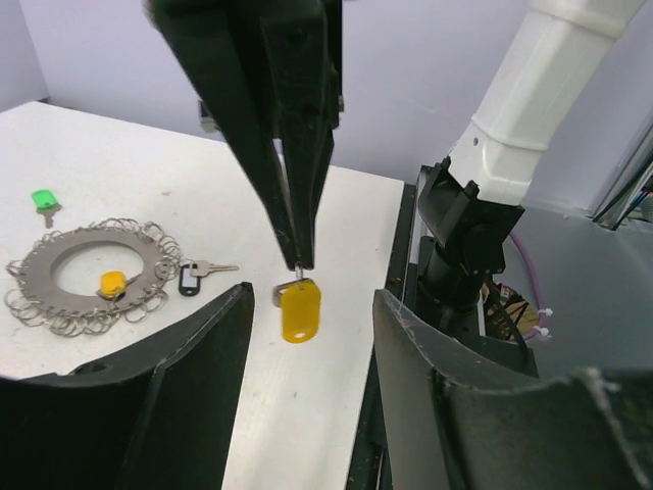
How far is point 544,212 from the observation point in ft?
2.071

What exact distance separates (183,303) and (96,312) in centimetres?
7.8

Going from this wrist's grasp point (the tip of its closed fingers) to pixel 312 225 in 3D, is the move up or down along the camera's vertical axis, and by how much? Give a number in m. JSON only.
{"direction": "up", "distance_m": 0.029}

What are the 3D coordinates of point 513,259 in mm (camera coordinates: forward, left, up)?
(532, -252, -14)

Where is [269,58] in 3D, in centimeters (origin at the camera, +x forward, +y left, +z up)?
(14.7, 2.0, 7.0)

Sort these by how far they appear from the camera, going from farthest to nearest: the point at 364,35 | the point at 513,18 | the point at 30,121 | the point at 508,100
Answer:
the point at 30,121, the point at 364,35, the point at 513,18, the point at 508,100

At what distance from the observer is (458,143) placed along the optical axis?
1.160 ft

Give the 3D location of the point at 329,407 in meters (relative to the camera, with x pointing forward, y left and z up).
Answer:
(0.337, -0.004, -0.133)

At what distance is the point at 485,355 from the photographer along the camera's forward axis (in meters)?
0.395

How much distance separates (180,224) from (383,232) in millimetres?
263

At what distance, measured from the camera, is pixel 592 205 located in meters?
0.637

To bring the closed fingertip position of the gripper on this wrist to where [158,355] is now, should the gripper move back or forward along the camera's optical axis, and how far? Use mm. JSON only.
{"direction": "back", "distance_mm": 67}

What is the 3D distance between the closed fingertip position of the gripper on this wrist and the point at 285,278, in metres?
0.304

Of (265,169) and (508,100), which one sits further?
(508,100)

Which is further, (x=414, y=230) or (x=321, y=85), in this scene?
(x=414, y=230)

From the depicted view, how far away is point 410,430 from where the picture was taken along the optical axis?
0.082 metres

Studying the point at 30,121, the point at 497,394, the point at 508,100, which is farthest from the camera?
the point at 30,121

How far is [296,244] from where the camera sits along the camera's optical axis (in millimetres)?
203

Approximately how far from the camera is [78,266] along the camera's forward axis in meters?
0.428

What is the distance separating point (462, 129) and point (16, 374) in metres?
0.639

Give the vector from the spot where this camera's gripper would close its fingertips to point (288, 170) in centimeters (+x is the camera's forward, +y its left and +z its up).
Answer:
(3.3, 1.1, 5.3)

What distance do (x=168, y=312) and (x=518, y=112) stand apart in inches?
13.98

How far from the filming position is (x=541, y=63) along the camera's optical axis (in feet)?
0.914

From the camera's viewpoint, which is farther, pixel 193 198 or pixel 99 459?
pixel 193 198

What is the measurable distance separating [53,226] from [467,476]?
544 millimetres

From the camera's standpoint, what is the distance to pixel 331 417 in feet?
1.085

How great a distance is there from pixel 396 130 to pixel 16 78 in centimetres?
68.2
